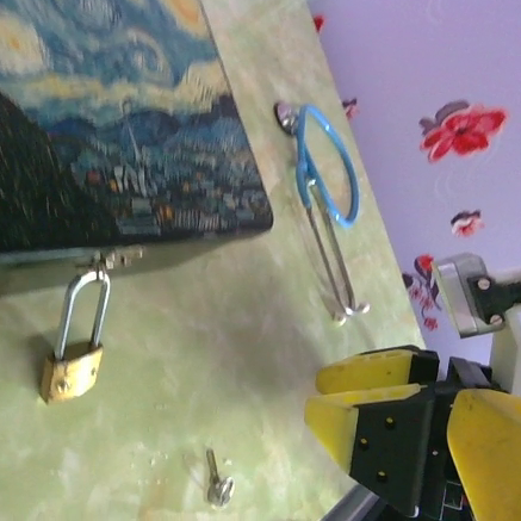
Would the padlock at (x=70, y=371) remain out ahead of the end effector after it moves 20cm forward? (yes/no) no
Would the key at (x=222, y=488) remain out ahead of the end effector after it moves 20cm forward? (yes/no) no
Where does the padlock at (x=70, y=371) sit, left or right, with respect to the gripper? Should be left.
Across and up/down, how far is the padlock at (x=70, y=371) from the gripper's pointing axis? It's 7.2cm left and 9.8cm down.
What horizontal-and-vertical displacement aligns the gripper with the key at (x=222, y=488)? Translate 0.5cm right and 21.8cm down.
